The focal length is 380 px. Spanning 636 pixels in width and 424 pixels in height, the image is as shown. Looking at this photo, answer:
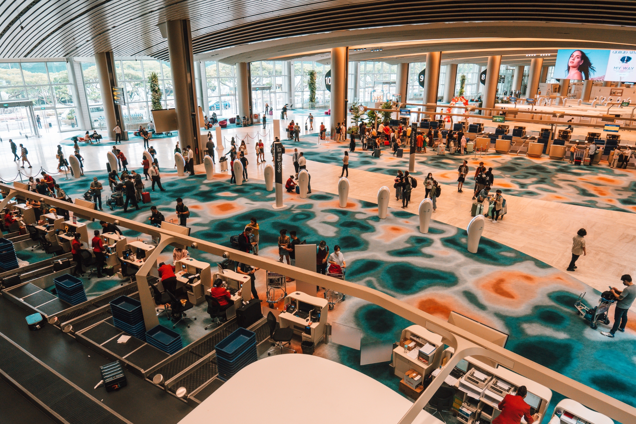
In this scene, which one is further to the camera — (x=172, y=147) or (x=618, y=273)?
(x=172, y=147)

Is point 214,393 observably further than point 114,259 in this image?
No

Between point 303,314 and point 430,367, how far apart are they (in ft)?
8.48

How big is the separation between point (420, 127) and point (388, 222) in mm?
20809

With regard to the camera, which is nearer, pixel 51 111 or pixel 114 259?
pixel 114 259

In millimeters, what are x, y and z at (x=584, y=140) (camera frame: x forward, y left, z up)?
(27516, -19330, 5188)

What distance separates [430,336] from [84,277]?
8.98 metres

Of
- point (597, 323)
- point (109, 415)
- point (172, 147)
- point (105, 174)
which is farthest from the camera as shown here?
point (172, 147)

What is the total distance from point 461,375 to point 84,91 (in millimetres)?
38283

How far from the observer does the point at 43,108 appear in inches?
1304

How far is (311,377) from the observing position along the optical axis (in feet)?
11.5

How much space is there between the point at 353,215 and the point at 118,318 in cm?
905

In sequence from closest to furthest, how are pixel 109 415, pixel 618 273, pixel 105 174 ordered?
pixel 109 415
pixel 618 273
pixel 105 174

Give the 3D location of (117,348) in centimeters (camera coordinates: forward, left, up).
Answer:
(698, 369, -251)

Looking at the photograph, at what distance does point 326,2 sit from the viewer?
1553 centimetres

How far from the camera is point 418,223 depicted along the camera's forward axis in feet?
45.8

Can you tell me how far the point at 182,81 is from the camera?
2134 centimetres

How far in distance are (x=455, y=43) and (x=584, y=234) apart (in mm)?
24587

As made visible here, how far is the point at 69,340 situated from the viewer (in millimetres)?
7184

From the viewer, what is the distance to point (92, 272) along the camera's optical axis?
1038 centimetres

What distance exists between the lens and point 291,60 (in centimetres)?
4788

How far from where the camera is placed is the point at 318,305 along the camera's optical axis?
24.7ft

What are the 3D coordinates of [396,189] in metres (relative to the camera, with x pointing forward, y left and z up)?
(16.38, -3.38, 0.96)
